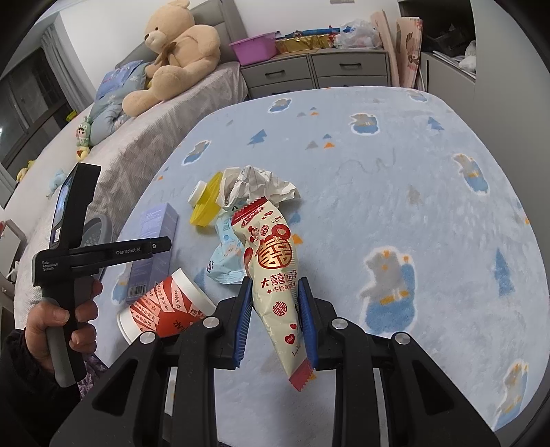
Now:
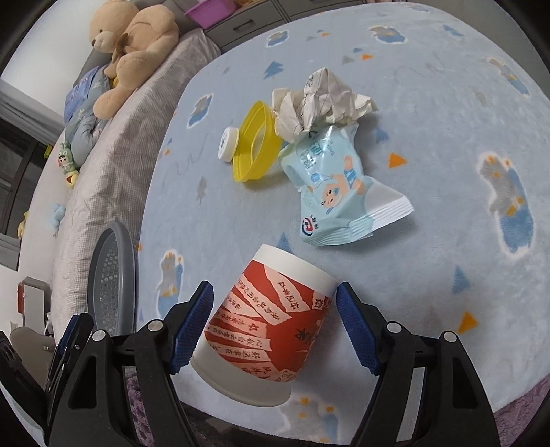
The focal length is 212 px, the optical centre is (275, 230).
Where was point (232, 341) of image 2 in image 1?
[141, 311]
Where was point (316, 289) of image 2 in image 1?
[193, 303]
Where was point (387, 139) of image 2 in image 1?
[298, 222]
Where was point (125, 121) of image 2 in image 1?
[142, 130]
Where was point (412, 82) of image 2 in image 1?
[350, 176]
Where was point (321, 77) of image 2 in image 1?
[248, 171]
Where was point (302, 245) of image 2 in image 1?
[208, 278]
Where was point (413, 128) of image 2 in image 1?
[323, 217]
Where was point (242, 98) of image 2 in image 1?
[225, 157]
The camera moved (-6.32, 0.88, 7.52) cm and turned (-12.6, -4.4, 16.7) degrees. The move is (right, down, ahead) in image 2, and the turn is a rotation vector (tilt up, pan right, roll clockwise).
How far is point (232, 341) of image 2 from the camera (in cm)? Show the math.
Same point in image 1: (141, 311)
Lens distortion: too large to triangulate
Depth ~ 9.3 cm
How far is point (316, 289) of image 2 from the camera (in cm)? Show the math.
Same point in image 1: (193, 303)
Lens distortion: too large to triangulate
Depth ~ 10.3 cm
